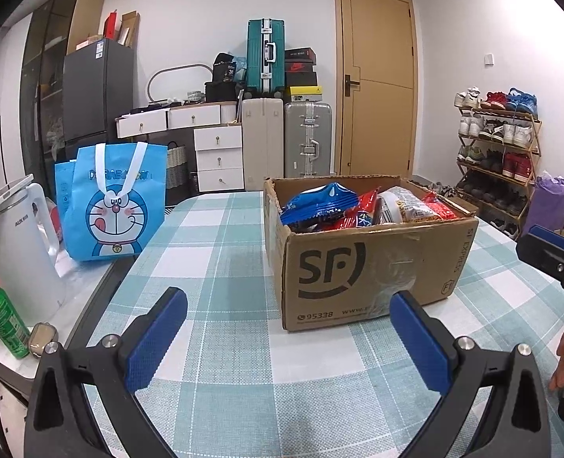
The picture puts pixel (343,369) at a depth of 173 millimetres.
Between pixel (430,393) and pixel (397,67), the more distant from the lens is pixel (397,67).
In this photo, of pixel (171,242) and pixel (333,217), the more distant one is pixel (171,242).
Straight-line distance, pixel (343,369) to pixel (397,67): 2767 millimetres.
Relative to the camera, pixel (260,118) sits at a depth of 1596 millimetres.
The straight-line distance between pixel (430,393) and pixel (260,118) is 1749 millimetres.
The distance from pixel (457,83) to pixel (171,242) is 2495 millimetres.
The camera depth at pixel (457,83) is 1479 millimetres.
